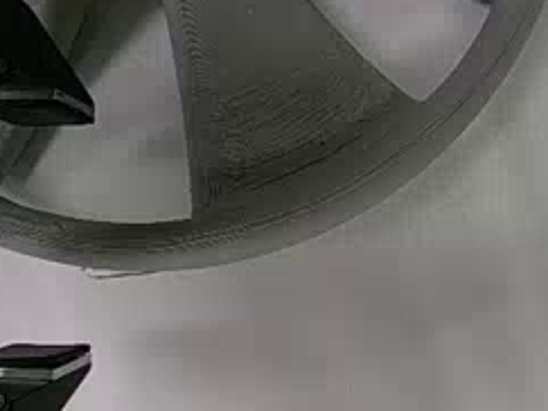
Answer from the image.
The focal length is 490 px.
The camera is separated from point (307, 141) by 0.18m.
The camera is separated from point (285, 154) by 0.18m.
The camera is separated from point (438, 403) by 0.18m.
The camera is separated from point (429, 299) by 0.19m.
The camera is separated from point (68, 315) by 0.20m.
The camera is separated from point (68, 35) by 0.20m.
